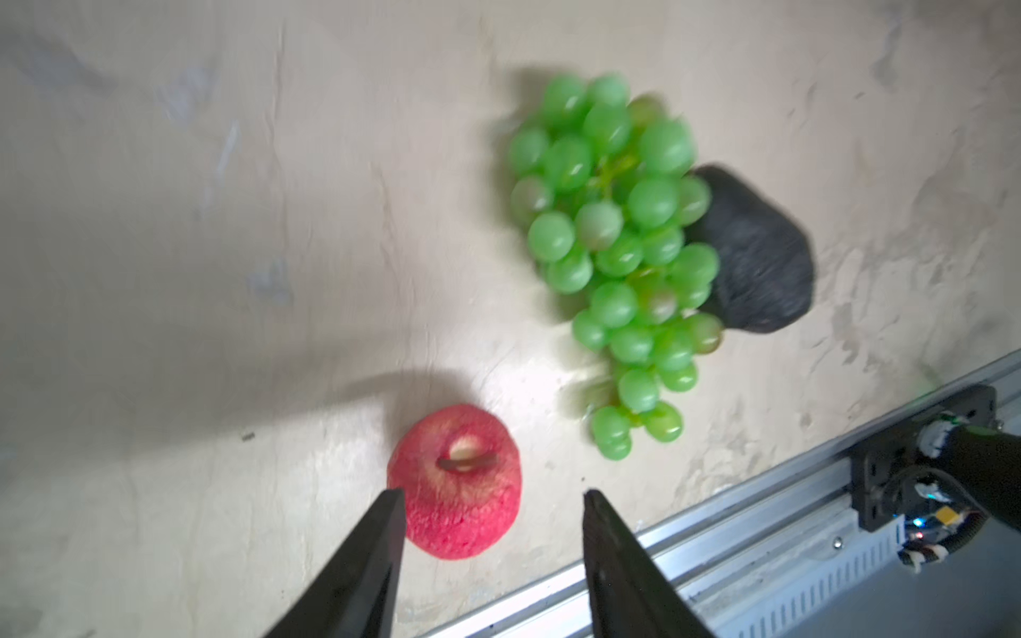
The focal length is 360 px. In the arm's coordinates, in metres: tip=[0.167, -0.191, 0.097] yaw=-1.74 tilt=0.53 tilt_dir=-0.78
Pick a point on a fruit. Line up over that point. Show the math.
Fruit: pixel (455, 463)
Going straight down, the gripper lands at: (448, 441)
Offset right in the image ≈ 0.001 m
Offset up in the image ≈ -0.007 m
Image right, in the arm's axes = (cos(yaw), sin(yaw)) = (cos(-1.74), sin(-1.74)) = (-0.168, -0.986)
Image up, in the arm's axes = (-sin(yaw), cos(yaw)) = (0.986, -0.168)
Move = offset right × image right + offset up × image up = 0.001 × (-0.168, -0.986) + (-0.007) × (0.986, -0.168) = (-0.007, 0.000) m
Target = tip + move = (0.167, -0.191) + (-0.007, 0.000) = (0.160, -0.191) m
Distance to move = √((-0.007)² + 0.000²) = 0.007 m
Lined up to begin with (within 0.02 m)? 0.007 < 0.02, so yes
